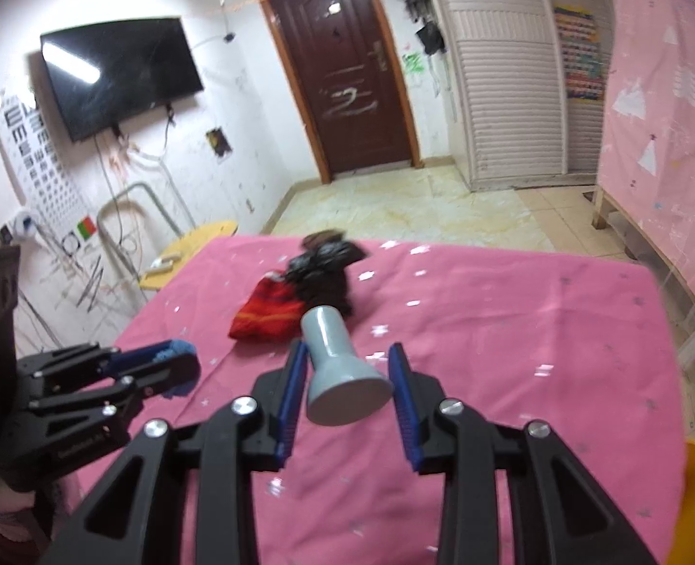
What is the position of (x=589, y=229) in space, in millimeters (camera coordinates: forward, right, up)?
(1243, 1358, 295)

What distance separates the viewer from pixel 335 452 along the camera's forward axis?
0.520 feet

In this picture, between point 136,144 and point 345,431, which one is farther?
point 136,144

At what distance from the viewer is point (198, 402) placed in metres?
0.208

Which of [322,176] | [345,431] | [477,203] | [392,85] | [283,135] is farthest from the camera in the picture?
[322,176]

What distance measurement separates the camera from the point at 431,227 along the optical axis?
5.426 feet

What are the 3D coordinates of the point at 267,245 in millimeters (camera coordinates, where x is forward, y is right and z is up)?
(367, -101, 47)

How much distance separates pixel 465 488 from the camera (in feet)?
0.157

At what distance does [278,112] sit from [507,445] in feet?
8.720

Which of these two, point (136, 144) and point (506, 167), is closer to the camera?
point (136, 144)

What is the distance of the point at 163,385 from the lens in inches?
5.21

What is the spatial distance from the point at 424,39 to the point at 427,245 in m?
1.735

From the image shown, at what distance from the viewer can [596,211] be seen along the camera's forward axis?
3.907 feet

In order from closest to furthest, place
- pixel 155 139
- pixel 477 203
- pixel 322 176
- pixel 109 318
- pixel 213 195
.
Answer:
pixel 109 318
pixel 155 139
pixel 213 195
pixel 477 203
pixel 322 176

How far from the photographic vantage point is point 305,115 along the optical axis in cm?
218.1

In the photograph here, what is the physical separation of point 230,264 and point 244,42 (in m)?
2.477

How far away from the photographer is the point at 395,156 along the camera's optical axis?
2368mm

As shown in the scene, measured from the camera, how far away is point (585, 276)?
0.195 metres

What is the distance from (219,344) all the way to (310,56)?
2.473 meters

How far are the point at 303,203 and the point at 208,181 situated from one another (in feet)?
3.282

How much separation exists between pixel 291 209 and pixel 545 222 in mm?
1879

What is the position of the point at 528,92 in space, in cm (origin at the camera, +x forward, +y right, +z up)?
(129.2, 110.6, 116.2)

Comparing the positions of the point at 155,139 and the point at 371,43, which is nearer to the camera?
the point at 155,139
